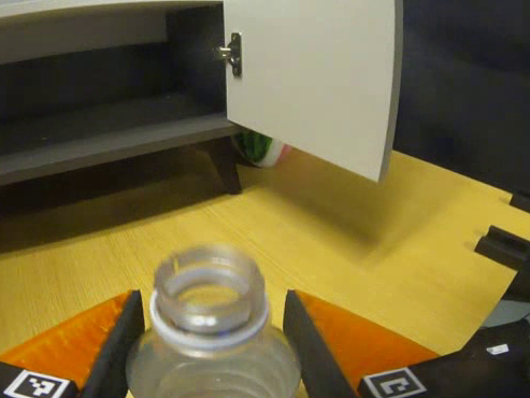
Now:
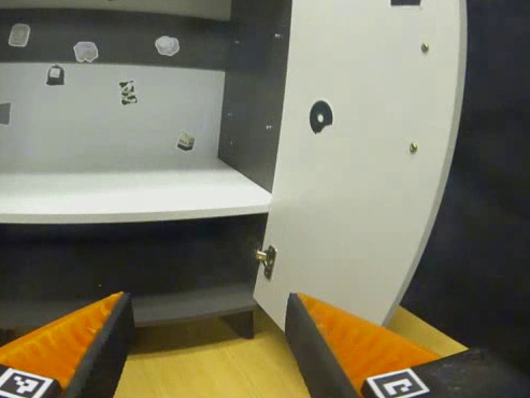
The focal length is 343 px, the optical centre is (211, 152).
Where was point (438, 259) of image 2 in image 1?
[422, 129]
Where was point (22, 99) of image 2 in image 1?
out of view
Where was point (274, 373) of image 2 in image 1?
[280, 224]
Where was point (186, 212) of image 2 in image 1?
[129, 3]
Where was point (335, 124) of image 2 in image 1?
out of view
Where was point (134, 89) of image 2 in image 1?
out of view
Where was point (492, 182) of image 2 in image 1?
[459, 46]
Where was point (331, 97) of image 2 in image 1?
out of view
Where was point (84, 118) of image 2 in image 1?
out of view
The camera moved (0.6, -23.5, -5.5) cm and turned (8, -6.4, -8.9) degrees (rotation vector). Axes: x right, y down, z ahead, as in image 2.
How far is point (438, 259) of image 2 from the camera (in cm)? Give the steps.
Match in image 1: (422, 129)
Lens distortion: too large to triangulate
Depth ≈ 85.6 cm
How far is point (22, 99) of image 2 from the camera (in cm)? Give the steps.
Match in image 1: out of view, so can't triangulate
Depth ≈ 55.5 cm
